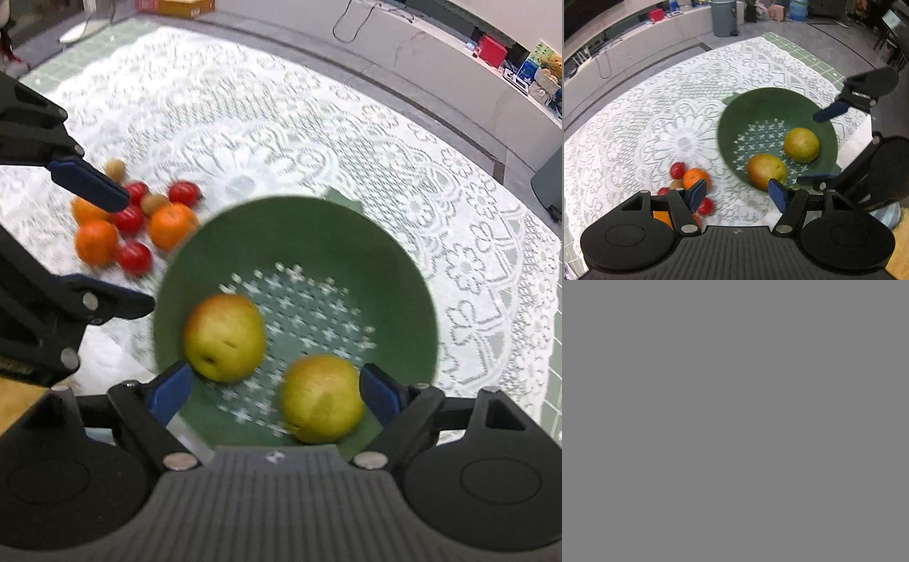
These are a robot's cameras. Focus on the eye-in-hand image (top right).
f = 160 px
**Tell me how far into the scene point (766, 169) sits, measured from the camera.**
23.2 cm.

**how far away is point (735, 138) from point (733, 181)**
7.9 cm.

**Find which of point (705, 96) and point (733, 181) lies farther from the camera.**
Point (705, 96).

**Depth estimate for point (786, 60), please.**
46.1 cm.

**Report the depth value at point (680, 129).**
33.9 cm.

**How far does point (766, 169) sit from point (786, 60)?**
40.3 cm.

